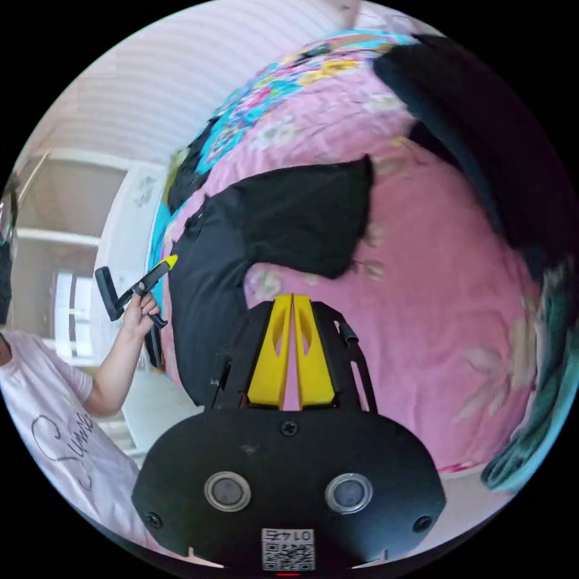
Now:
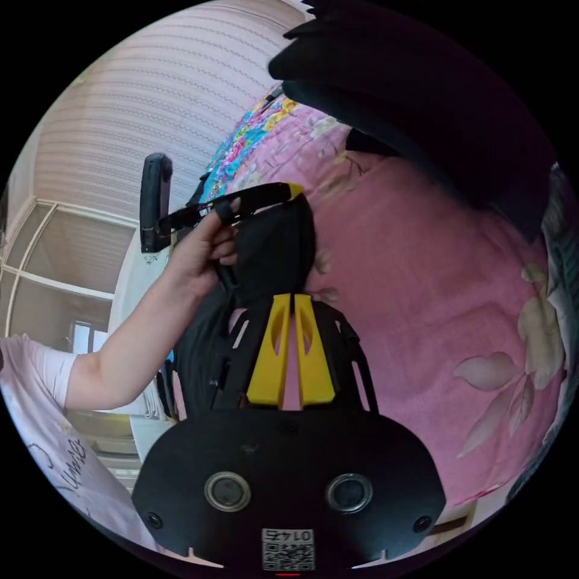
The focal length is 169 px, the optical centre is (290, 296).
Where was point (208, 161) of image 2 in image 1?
[218, 104]
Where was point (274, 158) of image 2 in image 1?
[317, 116]
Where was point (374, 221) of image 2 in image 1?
[425, 214]
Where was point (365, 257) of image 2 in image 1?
[413, 243]
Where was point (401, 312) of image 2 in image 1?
[434, 297]
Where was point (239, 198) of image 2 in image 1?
moved
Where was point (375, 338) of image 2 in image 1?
[409, 312]
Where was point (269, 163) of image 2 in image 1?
[309, 119]
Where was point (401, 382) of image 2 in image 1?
[423, 351]
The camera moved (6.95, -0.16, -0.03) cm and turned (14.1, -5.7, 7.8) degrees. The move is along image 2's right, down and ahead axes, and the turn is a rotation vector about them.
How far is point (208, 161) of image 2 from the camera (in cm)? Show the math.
Same point in image 1: (218, 104)
Lens distortion: too large to triangulate
Depth ≈ 118.5 cm
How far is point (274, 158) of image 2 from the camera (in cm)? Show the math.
Same point in image 1: (317, 116)
Lens distortion: too large to triangulate
Depth ≈ 30.4 cm
